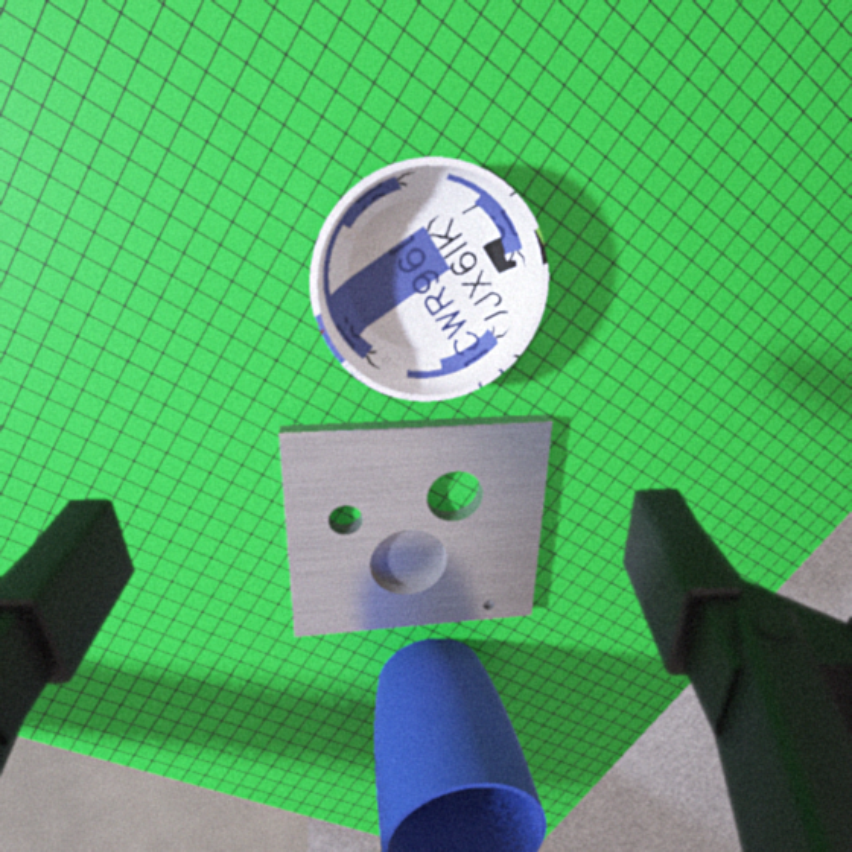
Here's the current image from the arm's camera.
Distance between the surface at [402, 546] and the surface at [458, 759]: 96 mm
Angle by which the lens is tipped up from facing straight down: 25 degrees
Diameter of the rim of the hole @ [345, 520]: 16 mm
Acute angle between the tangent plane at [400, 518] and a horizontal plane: 0 degrees
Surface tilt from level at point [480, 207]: 44 degrees
